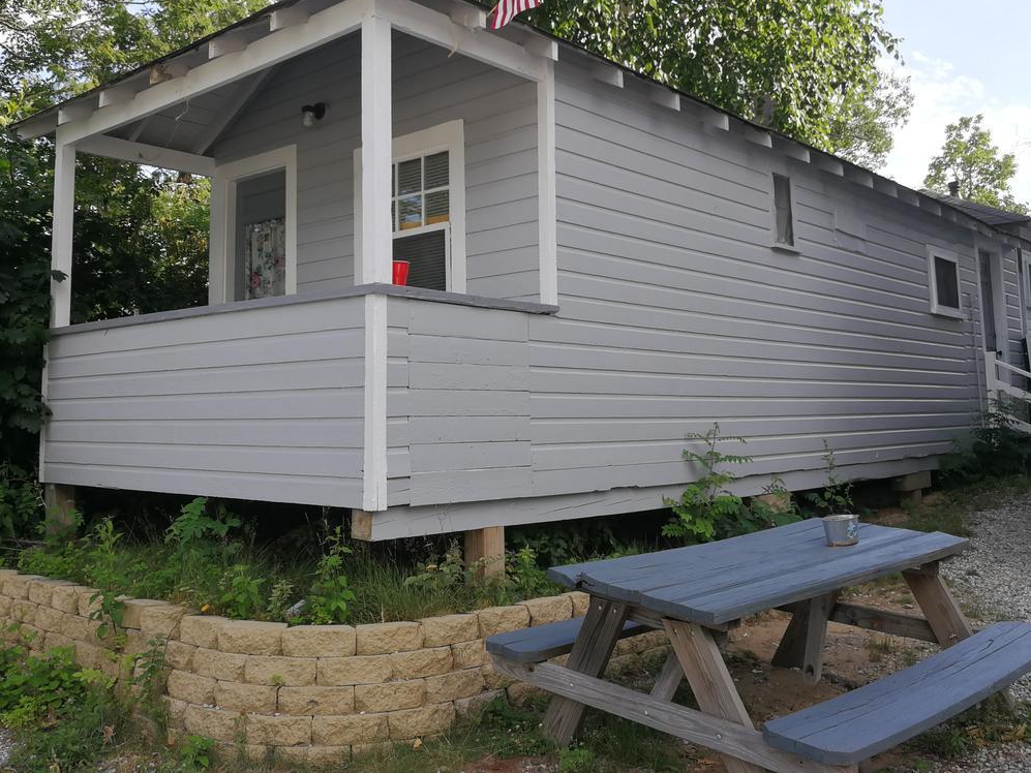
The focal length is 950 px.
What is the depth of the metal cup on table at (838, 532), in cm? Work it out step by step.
Endpoints: (822, 524), (858, 524)
True size ≈ 17.4 cm
Size in the image = 858 - 822 = 36 px
Depth = focal length · true size / size in the image = 950 · 17.4 / 36 = 459.2 cm
